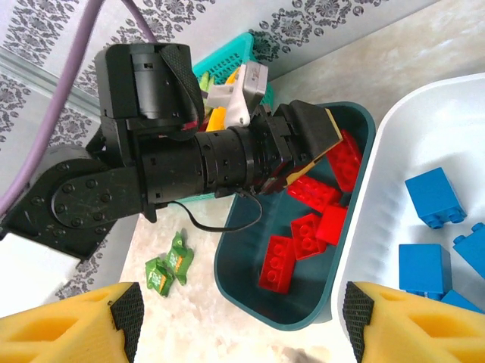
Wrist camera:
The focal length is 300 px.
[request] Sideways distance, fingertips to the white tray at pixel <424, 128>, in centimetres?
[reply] 18.9 centimetres right.
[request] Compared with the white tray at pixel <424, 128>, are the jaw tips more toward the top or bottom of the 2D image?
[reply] Bottom.
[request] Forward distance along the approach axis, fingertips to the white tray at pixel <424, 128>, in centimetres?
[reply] 23.0 centimetres.
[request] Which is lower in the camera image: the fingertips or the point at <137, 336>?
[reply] The point at <137, 336>.
